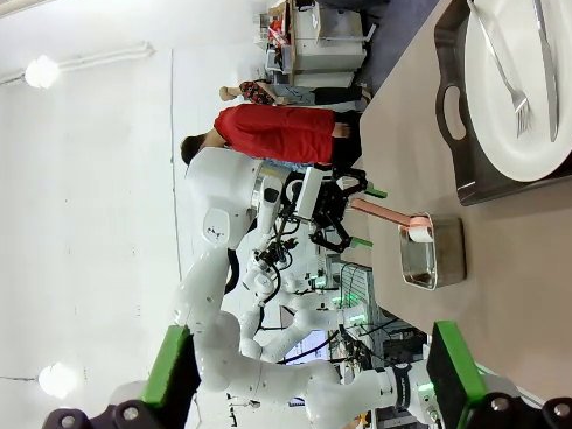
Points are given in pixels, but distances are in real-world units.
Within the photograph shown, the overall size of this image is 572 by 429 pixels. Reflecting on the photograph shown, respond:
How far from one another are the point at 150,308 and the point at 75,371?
134.5 cm

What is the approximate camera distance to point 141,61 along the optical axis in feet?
17.751

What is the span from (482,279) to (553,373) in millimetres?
203

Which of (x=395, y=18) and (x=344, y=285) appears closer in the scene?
(x=344, y=285)

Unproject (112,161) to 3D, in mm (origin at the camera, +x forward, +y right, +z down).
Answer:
(5175, -2262, -692)

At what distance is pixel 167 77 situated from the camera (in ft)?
17.830

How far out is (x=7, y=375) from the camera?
4.459 meters

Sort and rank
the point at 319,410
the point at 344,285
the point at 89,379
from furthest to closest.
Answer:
the point at 89,379, the point at 344,285, the point at 319,410

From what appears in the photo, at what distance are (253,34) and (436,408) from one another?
211.61 inches

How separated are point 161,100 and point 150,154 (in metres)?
0.755

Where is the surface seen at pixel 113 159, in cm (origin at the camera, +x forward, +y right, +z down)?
(518.3, -225.0, -72.3)

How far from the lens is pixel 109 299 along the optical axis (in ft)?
16.225

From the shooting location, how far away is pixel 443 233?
62.1 cm

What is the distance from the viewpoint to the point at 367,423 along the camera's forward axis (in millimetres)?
2146

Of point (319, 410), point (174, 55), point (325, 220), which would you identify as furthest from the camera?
point (174, 55)

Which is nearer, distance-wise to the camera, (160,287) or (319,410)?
(319,410)

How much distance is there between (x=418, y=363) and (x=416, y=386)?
0.080m

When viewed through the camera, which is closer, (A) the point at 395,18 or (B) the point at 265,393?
(B) the point at 265,393

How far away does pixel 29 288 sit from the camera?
15.601ft

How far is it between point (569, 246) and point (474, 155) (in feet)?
0.749

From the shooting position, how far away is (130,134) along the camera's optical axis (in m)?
5.250

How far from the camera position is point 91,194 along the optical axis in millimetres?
5082

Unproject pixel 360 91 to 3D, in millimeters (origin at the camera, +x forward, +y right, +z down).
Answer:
(5467, 979, -1663)
